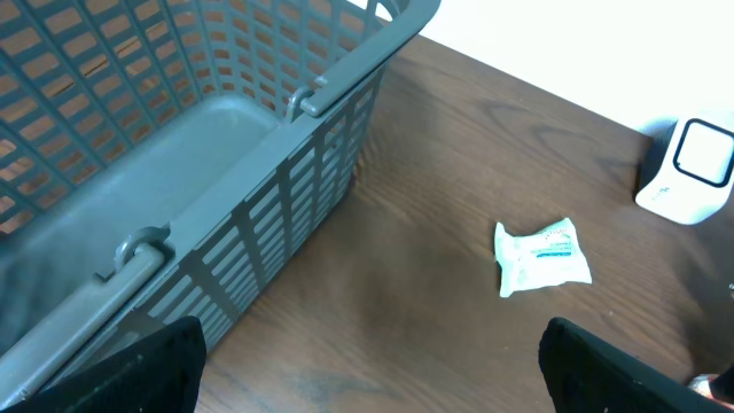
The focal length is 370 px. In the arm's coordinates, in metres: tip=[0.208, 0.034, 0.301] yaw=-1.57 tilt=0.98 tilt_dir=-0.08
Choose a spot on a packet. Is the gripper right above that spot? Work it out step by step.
Packet: at (541, 258)
Where the gripper would land: (325, 398)
Offset right in the image ≈ 0.239 m
Offset up in the image ≈ 0.148 m
Image right, in the arm's axes = (cos(yaw), sin(yaw)) = (cos(-1.57), sin(-1.57)) = (0.001, -1.000)
Image up, in the arm's axes = (-sin(yaw), cos(yaw)) = (1.000, 0.001)
Move = offset right · image right + offset up · image up = 0.239 · (0.001, -1.000) + 0.148 · (1.000, 0.001) = (0.148, -0.239) m
Goal = tip + move = (0.208, 0.034) + (0.148, -0.239) = (0.356, -0.205) m
Distance to move = √(0.148² + (-0.239)²) = 0.281 m
Lined up (within 0.02 m)? 0.281 ≥ 0.02, so no
